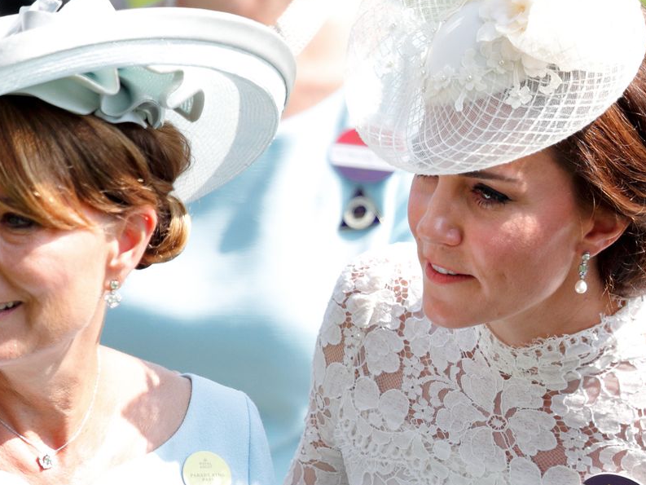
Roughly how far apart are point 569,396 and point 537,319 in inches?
8.2

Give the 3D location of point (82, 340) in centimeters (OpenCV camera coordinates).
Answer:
(-49, 20, 552)

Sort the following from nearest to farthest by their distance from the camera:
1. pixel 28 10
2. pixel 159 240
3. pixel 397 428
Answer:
pixel 28 10 < pixel 159 240 < pixel 397 428

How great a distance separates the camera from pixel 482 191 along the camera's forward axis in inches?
229

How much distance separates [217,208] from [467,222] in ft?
7.09

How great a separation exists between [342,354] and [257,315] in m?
0.90

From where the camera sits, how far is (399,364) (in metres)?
6.77

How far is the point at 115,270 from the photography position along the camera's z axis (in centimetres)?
531

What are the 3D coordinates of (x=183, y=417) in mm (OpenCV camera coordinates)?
(-306, 384, 5995)

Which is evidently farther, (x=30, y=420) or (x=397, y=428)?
(x=397, y=428)

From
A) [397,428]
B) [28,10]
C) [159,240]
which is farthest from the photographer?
[397,428]

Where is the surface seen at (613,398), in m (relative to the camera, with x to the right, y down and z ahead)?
(0.67, 0.36, 6.29)

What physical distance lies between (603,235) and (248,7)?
222 centimetres

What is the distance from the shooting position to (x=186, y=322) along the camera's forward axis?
7.76 meters

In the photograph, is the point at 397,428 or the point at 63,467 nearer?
the point at 63,467

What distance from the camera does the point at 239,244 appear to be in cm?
788

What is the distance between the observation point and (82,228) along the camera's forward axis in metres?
5.02

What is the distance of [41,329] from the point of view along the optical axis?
16.4 feet

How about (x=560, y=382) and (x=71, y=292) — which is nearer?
(x=71, y=292)

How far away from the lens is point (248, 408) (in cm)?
623

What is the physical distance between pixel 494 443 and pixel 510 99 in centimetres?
134

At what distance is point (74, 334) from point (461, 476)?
65.1 inches

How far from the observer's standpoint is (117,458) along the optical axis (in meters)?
5.64
